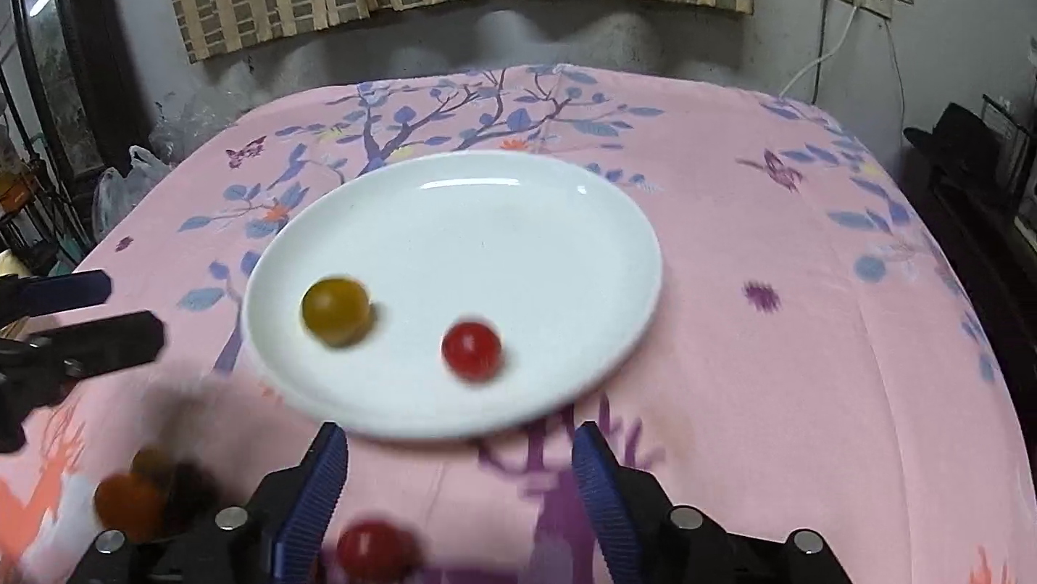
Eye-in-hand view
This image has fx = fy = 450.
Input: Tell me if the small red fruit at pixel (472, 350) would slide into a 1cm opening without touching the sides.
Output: nope
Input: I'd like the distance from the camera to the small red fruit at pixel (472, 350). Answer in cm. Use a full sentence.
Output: The distance between the camera and the small red fruit at pixel (472, 350) comes out to 20.9cm.
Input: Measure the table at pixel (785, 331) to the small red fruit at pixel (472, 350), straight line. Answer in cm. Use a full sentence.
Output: As the crow flies, the table to the small red fruit at pixel (472, 350) is 18.6cm.
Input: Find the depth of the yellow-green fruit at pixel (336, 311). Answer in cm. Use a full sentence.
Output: The camera sees the yellow-green fruit at pixel (336, 311) at a depth of 23.1cm.
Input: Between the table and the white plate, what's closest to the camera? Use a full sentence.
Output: Of the table and the white plate, the lower depth value goes to the table.
